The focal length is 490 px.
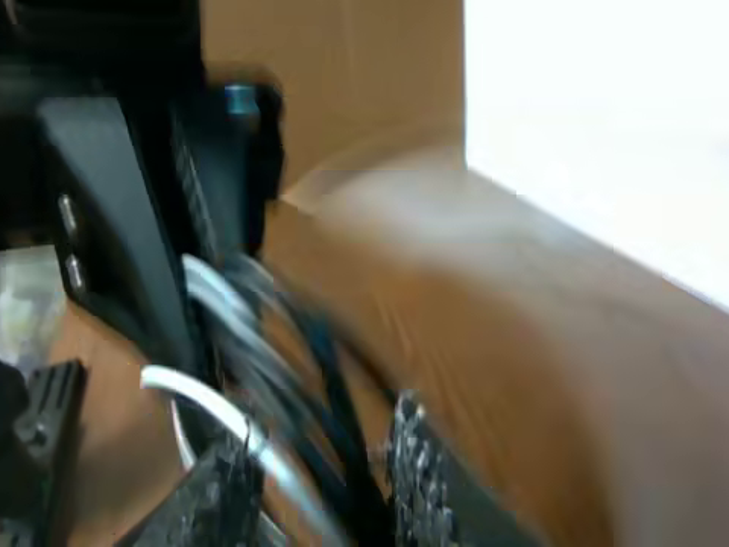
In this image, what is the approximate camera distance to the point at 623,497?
40.8 cm

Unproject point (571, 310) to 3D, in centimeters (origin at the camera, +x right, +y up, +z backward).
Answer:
(24.7, -4.5, -61.7)

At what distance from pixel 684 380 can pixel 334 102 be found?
691mm

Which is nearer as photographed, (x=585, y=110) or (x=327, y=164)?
(x=585, y=110)

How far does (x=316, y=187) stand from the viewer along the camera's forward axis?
981mm

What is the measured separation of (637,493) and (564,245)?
40.6 centimetres

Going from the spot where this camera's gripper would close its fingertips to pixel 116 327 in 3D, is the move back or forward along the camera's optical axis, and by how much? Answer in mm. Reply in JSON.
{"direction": "forward", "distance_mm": 38}

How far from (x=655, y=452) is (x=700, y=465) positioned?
0.031 metres

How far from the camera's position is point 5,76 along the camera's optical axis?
12.0 cm

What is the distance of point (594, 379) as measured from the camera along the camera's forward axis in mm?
519

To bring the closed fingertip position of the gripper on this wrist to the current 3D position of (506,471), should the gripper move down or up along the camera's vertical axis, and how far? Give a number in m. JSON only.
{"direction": "down", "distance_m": 0.136}

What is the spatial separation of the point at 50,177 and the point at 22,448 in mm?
413

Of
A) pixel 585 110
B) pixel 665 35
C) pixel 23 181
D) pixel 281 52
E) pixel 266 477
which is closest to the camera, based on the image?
pixel 266 477

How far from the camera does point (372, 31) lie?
0.878m

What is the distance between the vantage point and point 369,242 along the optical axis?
82.3 cm

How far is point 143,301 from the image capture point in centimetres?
10.5

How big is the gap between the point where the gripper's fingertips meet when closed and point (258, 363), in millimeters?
20

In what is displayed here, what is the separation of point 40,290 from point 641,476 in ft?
3.233

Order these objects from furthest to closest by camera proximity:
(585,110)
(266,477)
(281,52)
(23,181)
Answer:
(281,52), (585,110), (23,181), (266,477)

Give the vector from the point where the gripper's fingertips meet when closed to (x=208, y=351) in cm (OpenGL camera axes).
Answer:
(-2.4, 1.7, -0.9)

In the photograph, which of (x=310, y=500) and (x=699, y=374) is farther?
(x=699, y=374)

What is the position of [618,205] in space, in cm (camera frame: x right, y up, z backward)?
(34.3, 9.2, -70.1)

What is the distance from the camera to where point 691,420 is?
0.467 m

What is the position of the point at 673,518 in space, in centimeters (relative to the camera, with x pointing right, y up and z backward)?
(23.0, -18.4, -39.1)

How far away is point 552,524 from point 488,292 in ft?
1.050

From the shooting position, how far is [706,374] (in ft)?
1.675

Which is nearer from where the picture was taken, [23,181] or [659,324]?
[23,181]
